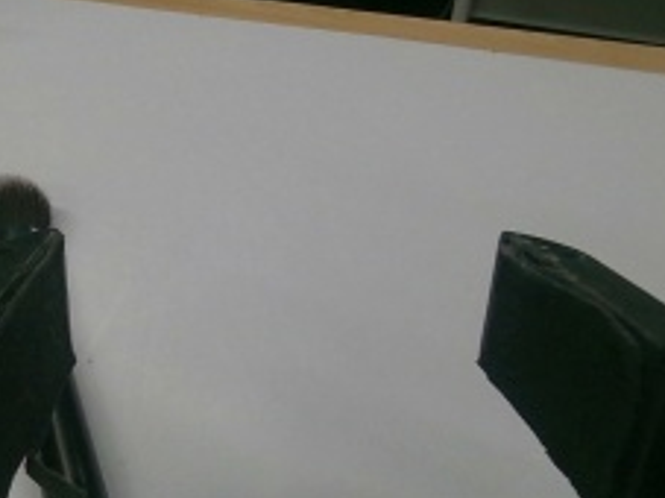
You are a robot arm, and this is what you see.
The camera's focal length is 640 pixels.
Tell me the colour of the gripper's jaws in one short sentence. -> The gripper's jaws are black.
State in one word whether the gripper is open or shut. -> Open
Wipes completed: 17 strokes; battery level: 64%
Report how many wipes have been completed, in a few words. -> 17 strokes
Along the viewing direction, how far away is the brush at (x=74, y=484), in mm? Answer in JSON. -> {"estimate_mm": 152}
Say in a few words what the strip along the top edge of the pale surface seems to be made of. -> Light wood
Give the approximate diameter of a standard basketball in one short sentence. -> A standard basketball is about 24 centimetres across.
